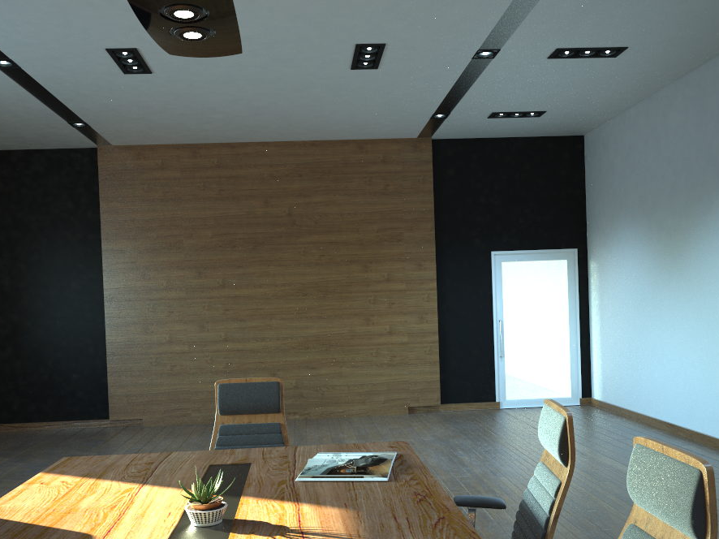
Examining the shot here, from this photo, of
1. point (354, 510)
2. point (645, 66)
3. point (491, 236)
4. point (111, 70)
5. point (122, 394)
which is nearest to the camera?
point (354, 510)

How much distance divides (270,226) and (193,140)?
1484 millimetres

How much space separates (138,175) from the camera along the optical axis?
9495 mm

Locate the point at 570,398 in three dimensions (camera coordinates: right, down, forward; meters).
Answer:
(2.91, 1.79, 9.93)

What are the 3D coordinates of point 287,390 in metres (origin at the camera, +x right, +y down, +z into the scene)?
(-0.96, 1.61, 9.52)

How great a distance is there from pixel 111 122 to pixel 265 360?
351 centimetres

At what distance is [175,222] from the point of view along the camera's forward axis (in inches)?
374

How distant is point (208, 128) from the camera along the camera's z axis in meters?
8.83

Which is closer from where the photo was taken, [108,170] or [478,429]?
[478,429]

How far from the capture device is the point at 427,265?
975cm

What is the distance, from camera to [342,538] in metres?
2.22

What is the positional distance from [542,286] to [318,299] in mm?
3100

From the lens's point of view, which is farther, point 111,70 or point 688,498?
point 111,70

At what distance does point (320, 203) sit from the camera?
9673mm

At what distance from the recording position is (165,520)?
2.46 meters

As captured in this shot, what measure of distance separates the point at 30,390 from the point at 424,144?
6193 mm

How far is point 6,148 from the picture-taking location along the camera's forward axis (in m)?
9.42

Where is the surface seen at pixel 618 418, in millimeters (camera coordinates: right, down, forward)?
(3171, 1824, 8785)

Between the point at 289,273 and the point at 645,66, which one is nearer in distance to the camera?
the point at 645,66

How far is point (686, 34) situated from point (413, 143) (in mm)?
4037

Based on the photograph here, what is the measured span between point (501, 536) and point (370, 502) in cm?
228

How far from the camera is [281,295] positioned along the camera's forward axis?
9.57 meters

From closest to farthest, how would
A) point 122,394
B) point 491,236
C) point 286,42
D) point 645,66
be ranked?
point 286,42 → point 645,66 → point 122,394 → point 491,236
